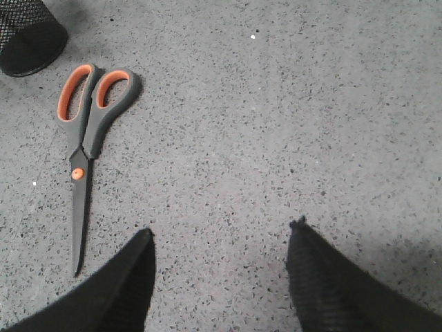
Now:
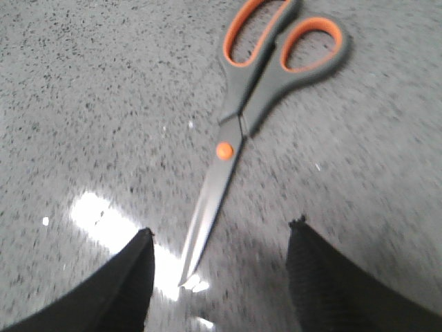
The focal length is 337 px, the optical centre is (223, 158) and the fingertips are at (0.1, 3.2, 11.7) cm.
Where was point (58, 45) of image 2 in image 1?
out of view
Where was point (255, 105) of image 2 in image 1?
[89, 137]
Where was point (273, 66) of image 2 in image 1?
[93, 110]
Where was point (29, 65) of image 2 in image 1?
out of view
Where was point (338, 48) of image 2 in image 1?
[129, 82]
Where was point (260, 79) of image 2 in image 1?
[88, 121]
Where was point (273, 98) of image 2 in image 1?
[100, 127]
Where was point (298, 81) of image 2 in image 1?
[112, 111]
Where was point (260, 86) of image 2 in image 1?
[88, 125]
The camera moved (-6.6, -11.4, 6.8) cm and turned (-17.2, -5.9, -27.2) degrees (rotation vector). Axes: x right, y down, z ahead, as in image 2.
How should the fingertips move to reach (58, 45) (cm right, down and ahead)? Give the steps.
Same point in image 1: out of view, so can't triangulate
Estimated depth ≈ 25.3 cm
Right of the camera = (x - centre x) * depth / focal length = (58 - 223) * 25.3 / 337 = -12.4 cm
Down from the camera = (y - centre y) * depth / focal length = (45 - 158) * 25.3 / 337 = -8.5 cm
Offset = (right, down, depth) - fingertips = (-12.4, -8.5, 25.3) - (0.1, 3.2, 11.7) = (-12.5, -11.7, 13.6) cm
Would the fingertips close on that exact spot? no
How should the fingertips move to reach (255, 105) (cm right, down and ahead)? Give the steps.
Same point in image 1: (89, 137)
Lens distortion: small
Without the rotation = (89, 137) rotated by (17.2, 5.9, 27.2) degrees = (166, -20)
Shift in y = -20 - 105 = -125 px
Pixels from centre = -20 - 158 = -178 px
Depth = (focal length * move down - pixels from centre * move ahead) / shift = (337 * (-11.4) - (-178) * 6.8) / (-125) = (-3841.8 - (-1210.4)) / (-125) = -2631.4 / (-125) = 21.1 cm
Right of the camera = (x - centre x) * depth / focal length = (255 - 223) * 21.1 / 337 = 2.0 cm
Down from the camera = (y - centre y) * depth / focal length = (105 - 158) * 21.1 / 337 = -3.3 cm
Offset = (right, down, depth) - fingertips = (2.0, -3.3, 21.1) - (0.1, 3.2, 11.7) = (1.9, -6.5, 9.4) cm
Would the fingertips close on that exact spot? no
